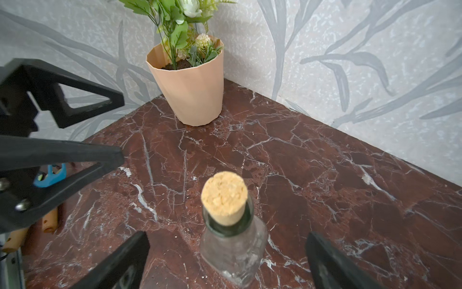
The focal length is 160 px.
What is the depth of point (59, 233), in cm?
35.1
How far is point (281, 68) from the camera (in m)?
0.50
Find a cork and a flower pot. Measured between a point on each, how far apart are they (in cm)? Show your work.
Cork: at (223, 197), depth ≈ 7.9 cm
Flower pot: at (191, 87), depth ≈ 38.9 cm
Difference across the image ≈ 17.2 cm
Depth difference = 38.9 − 7.9 = 31.0 cm
Distance = √(difference across the image² + depth difference²) = √(17.2² + 31.0²) = 35.5 cm
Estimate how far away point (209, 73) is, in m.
0.39
